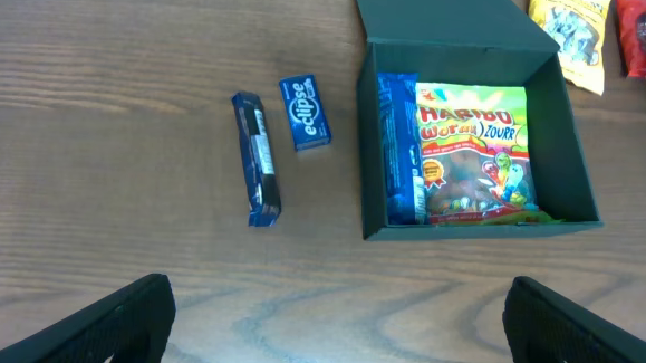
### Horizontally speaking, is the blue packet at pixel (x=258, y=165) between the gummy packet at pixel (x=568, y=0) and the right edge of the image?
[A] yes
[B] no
B

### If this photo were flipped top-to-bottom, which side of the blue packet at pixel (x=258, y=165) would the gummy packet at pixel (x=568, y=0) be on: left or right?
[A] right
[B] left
A

